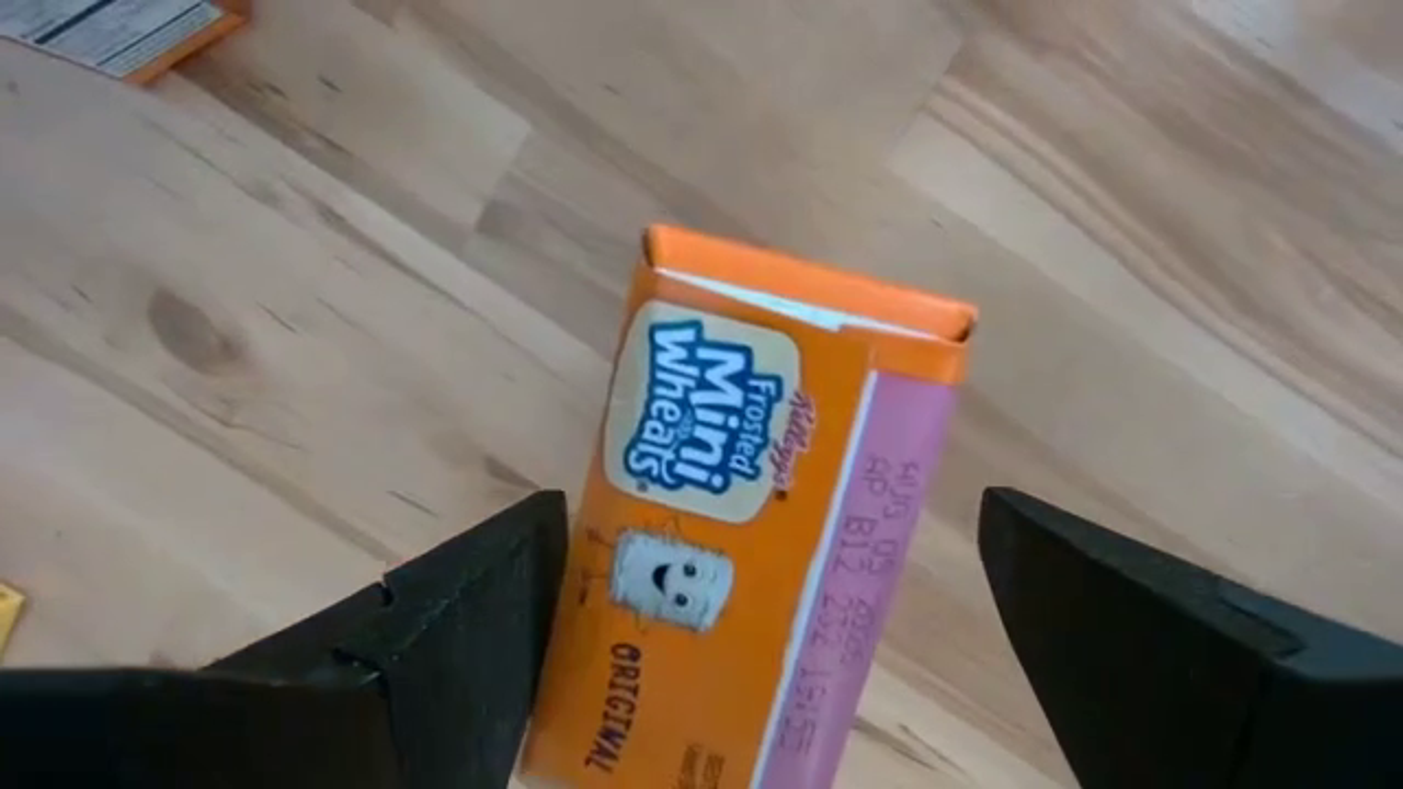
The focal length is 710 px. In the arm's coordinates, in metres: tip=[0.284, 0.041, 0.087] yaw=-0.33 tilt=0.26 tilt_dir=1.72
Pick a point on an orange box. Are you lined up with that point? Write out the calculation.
Orange box: at (792, 360)
Where the gripper would land: (785, 516)
Gap right in the picture ≈ 0.001 m
Gap up in the picture ≈ 0.027 m
Picture right, in the arm's axes = (cos(yaw), sin(yaw)) = (cos(-0.33), sin(-0.33)) = (0.946, -0.324)
Picture up, in the arm's axes = (-sin(yaw), cos(yaw)) = (0.324, 0.946)
Move = gap right × picture right + gap up × picture up = 0.001 × (0.946, -0.324) + 0.027 × (0.324, 0.946) = (0.010, 0.025) m
Target = tip + move = (0.284, 0.041) + (0.010, 0.025) = (0.294, 0.066) m
Distance to move = √(0.010² + 0.025²) = 0.027 m
Lined up (within 0.02 m)? 0.027 ≥ 0.02, so no
